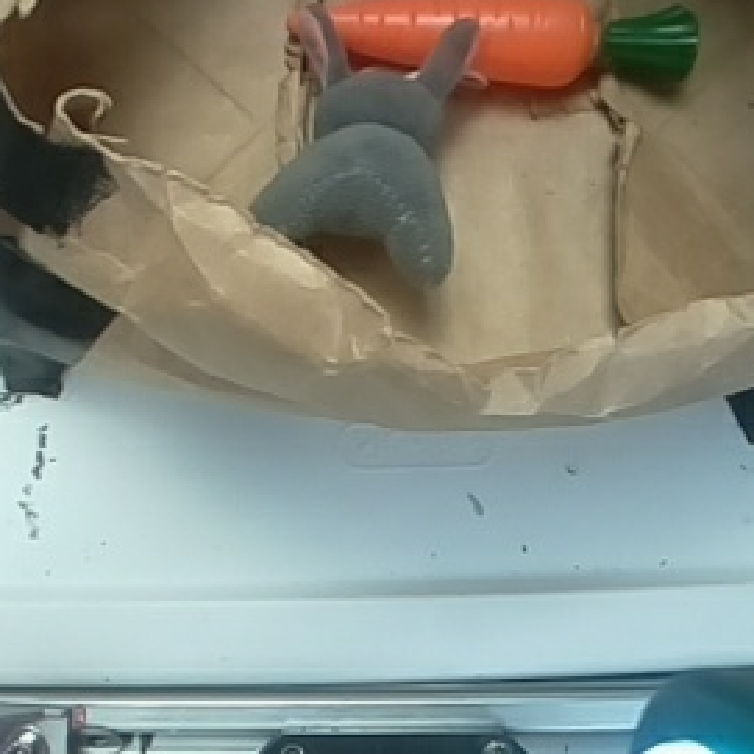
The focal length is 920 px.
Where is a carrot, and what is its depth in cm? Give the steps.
Pixel: (538, 34)
Endpoints: (334, 26), (695, 50)
Size in pixels = sqrt((695 - 334)^2 + (50 - 26)^2) = 362 px
True size: about 11.5 cm
Depth = focal length * true size / size in pixels = 920 * 11.5 / 362 = 29.2 cm
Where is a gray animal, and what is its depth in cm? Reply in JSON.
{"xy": [365, 179], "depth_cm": 24.9}
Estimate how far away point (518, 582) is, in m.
0.28
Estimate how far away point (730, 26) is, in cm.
29.0
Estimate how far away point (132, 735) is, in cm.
28.2
